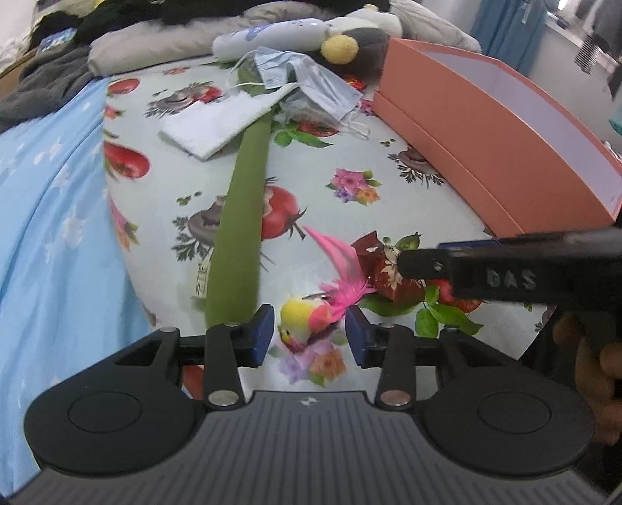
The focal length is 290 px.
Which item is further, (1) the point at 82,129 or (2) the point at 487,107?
(1) the point at 82,129

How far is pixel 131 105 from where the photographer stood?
14.19 inches

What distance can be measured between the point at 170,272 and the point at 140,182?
12.1 cm

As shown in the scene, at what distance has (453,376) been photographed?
0.07 metres

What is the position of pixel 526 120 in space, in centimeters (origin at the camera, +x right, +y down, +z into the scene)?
(42.3, -24.6, 41.5)

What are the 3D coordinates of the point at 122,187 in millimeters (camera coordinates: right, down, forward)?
(-182, -56, 235)

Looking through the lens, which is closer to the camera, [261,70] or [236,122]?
[236,122]

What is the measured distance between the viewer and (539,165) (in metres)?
0.21

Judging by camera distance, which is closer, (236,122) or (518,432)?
(518,432)

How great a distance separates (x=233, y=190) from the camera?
9.99 inches

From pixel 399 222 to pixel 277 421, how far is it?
0.847 feet

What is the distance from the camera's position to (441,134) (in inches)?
12.27

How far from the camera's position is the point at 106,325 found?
18.5 centimetres

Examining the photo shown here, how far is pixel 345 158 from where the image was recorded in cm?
33.3

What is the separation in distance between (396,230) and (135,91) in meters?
0.48

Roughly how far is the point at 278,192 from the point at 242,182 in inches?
1.68

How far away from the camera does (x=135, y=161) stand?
28.1 centimetres

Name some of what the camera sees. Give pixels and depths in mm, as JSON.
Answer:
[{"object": "yellow pompom", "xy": [339, 49], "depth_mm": 372}, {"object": "fruit-print sheet", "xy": [342, 163], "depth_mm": 327}, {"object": "white folded cloth", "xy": [222, 121], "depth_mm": 324}]
